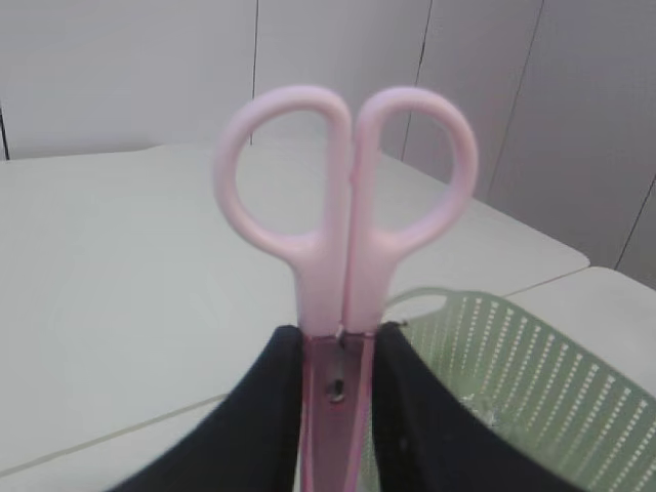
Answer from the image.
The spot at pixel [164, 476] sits 6.4 centimeters from the camera.
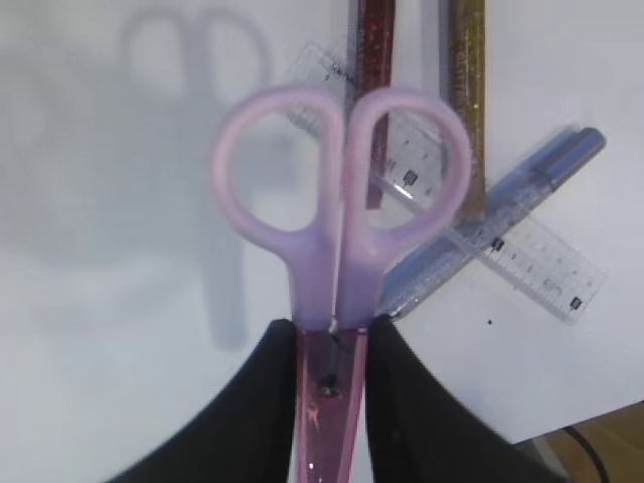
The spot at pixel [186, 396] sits 20.9 centimeters from the camera.
